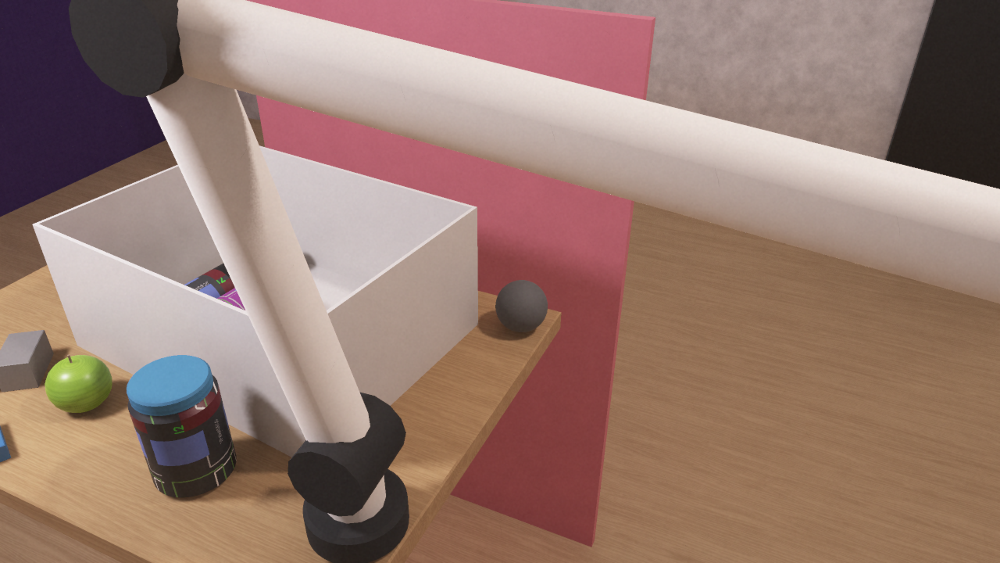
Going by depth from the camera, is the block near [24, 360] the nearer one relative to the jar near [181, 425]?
no
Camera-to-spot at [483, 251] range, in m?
1.365 m
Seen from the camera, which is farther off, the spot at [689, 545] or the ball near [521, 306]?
the spot at [689, 545]
